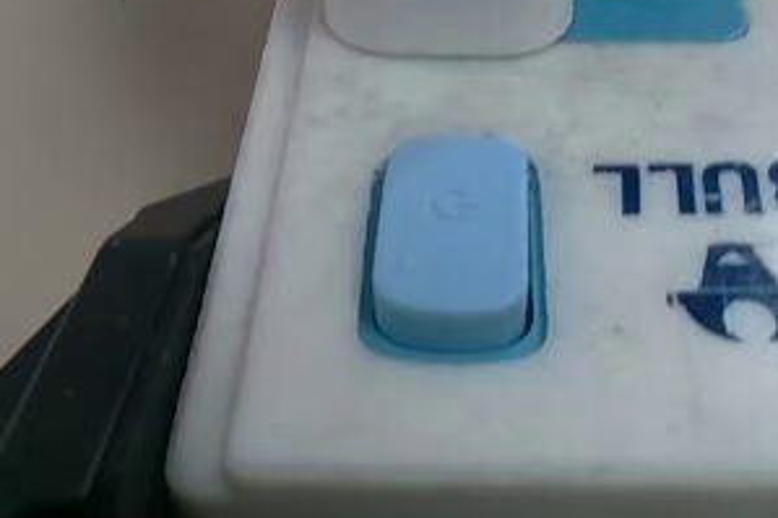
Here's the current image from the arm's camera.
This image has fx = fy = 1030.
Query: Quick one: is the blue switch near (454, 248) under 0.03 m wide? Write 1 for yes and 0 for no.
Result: 1
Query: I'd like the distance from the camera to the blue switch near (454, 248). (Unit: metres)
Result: approx. 0.072 m
